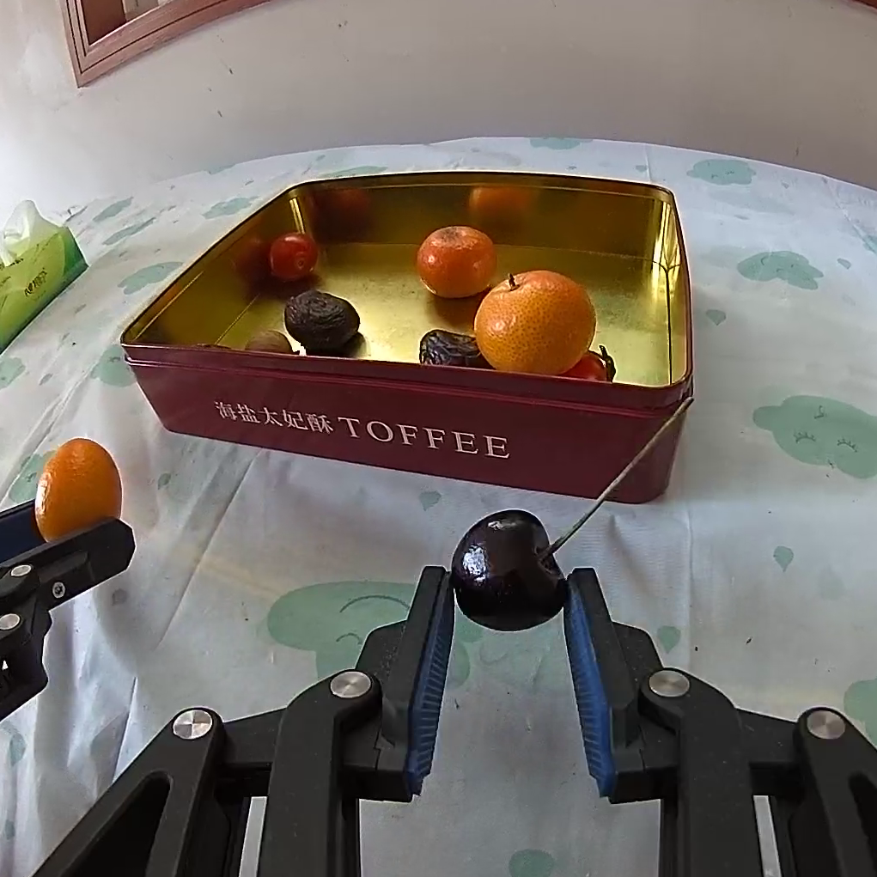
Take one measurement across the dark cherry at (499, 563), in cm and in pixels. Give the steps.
True size ~ 2.7 cm
Endpoints: (482, 518), (525, 628)
Size in the image = sqrt((525 - 482)**2 + (628 - 518)**2) = 118 px
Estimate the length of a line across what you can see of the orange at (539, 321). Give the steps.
True size ~ 4.1 cm
Endpoints: (475, 316), (595, 326)
Size in the image = sqrt((595 - 475)**2 + (326 - 316)**2) = 120 px
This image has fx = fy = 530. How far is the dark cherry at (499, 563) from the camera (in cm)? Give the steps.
Depth = focal length * true size / size in the image = 530 * 2.7 / 118 = 12.1 cm
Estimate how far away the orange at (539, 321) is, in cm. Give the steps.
Depth = focal length * true size / size in the image = 530 * 4.1 / 120 = 18.1 cm
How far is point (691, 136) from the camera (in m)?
0.523
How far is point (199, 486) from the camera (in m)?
0.192
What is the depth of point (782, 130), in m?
0.484
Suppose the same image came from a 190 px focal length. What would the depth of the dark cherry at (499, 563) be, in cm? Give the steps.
Depth = focal length * true size / size in the image = 190 * 2.7 / 118 = 4.3 cm
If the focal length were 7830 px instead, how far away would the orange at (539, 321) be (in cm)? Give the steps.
Depth = focal length * true size / size in the image = 7830 * 4.1 / 120 = 267.5 cm
